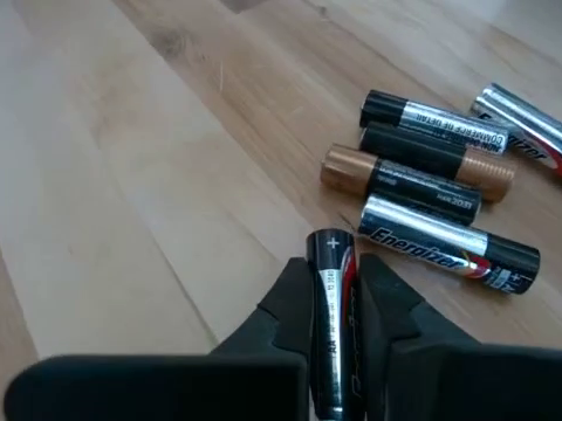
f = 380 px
pixel 326,47 depth value (inches) = 5.4
pixel 38,130-pixel 94,346 closer to camera = pixel 94,346
closer: pixel 206,302 or pixel 447,25 = pixel 206,302
pixel 13,81 distance from lens (inches) = 5.3
sensor-to-pixel 316,88 distance (inches) = 5.0
3D dist pixel 447,25 to pixel 94,346 (inches) = 6.2
straight-line distance pixel 13,81 to pixel 38,130 (inches) = 1.1
